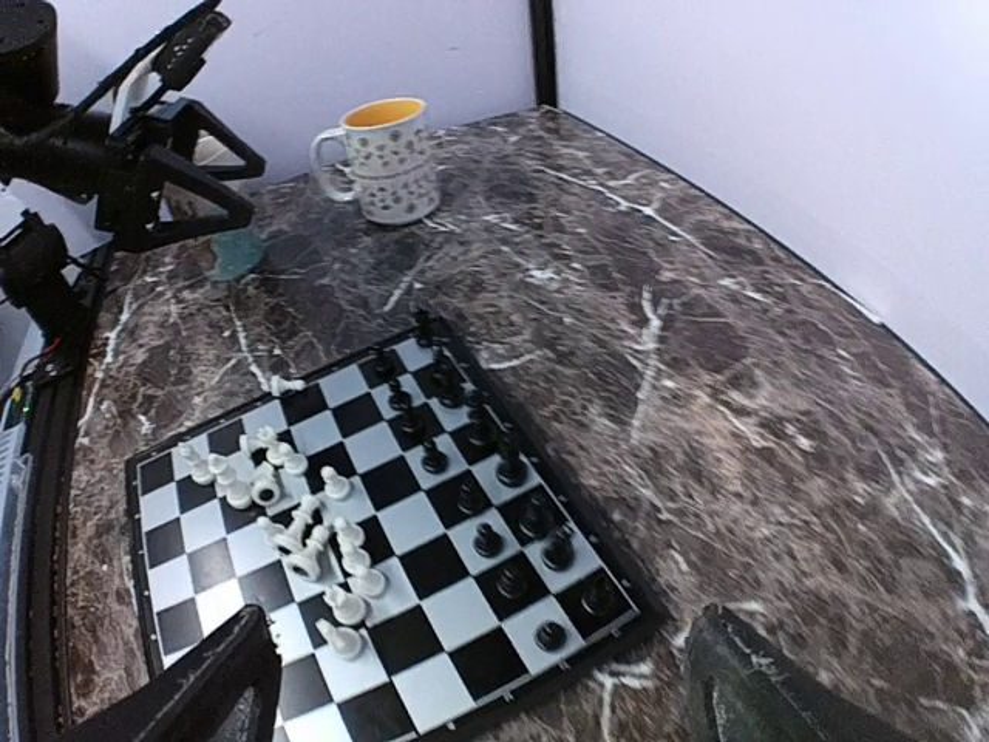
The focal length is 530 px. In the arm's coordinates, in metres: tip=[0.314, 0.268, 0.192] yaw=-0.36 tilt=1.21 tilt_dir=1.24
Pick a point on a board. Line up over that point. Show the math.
Board: pixel (452, 663)
Where the gripper would land: (510, 726)
Offset right in the image ≈ -0.028 m
Offset up in the image ≈ 0.033 m
Image right, in the arm's axes = (cos(yaw), sin(yaw)) = (cos(-0.36), sin(-0.36)) = (0.936, -0.352)
Image up, in the arm's axes = (-sin(yaw), cos(yaw)) = (0.352, 0.936)
Move = offset right × image right + offset up × image up = -0.028 × (0.936, -0.352) + 0.033 × (0.352, 0.936) = (-0.015, 0.041) m
New position = tip + move = (0.314, 0.268) + (-0.015, 0.041) = (0.299, 0.309) m
Length of the move = √((-0.015)² + 0.041²) = 0.044 m
Lined up to begin with (within 0.02 m)? 0.044 ≥ 0.02, so no
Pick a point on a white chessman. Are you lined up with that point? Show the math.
White chessman: pixel (345, 640)
Where the gripper would land: (510, 726)
Offset right in the image ≈ -0.081 m
Offset up in the image ≈ 0.040 m
Image right, in the arm's axes = (cos(yaw), sin(yaw)) = (cos(-0.36), sin(-0.36)) = (0.936, -0.352)
Image up, in the arm's axes = (-sin(yaw), cos(yaw)) = (0.352, 0.936)
Move = offset right × image right + offset up × image up = -0.081 × (0.936, -0.352) + 0.040 × (0.352, 0.936) = (-0.062, 0.066) m
New position = tip + move = (0.314, 0.268) + (-0.062, 0.066) = (0.252, 0.334) m
Length of the move = √((-0.062)² + 0.066²) = 0.091 m
Lined up (within 0.02 m)? 0.091 ≥ 0.02, so no
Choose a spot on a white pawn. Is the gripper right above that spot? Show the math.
White pawn: pixel (348, 606)
Where the gripper would land: (510, 726)
Offset right in the image ≈ -0.081 m
Offset up in the image ≈ 0.058 m
Image right, in the arm's axes = (cos(yaw), sin(yaw)) = (cos(-0.36), sin(-0.36)) = (0.936, -0.352)
Image up, in the arm's axes = (-sin(yaw), cos(yaw)) = (0.352, 0.936)
Move = offset right × image right + offset up × image up = -0.081 × (0.936, -0.352) + 0.058 × (0.352, 0.936) = (-0.055, 0.083) m
New position = tip + move = (0.314, 0.268) + (-0.055, 0.083) = (0.259, 0.351) m
Length of the move = √((-0.055)² + 0.083²) = 0.100 m
Lined up (within 0.02 m)? 0.100 ≥ 0.02, so no
